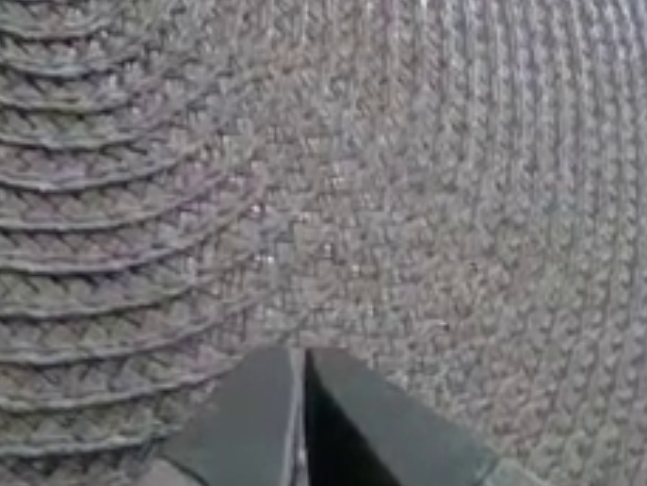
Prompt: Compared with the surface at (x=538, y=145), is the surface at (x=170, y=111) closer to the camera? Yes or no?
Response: Yes

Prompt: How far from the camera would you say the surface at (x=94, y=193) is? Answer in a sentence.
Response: The surface at (x=94, y=193) is at a depth of 12.7 cm.

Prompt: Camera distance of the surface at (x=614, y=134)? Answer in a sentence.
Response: Looking through the camera, the surface at (x=614, y=134) is about 19.5 cm away.

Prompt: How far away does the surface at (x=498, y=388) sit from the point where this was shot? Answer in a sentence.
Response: Seen from the camera, the surface at (x=498, y=388) lies at a depth of 16.1 cm.

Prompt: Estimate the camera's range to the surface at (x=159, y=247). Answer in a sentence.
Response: As far as I can tell, the surface at (x=159, y=247) is 13.0 cm from the camera.

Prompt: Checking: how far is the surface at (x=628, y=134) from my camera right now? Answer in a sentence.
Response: The photo places the surface at (x=628, y=134) at a depth of 19.7 cm.

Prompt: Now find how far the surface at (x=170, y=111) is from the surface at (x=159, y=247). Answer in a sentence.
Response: As the crow flies, the surface at (x=159, y=247) to the surface at (x=170, y=111) is 2.2 cm.

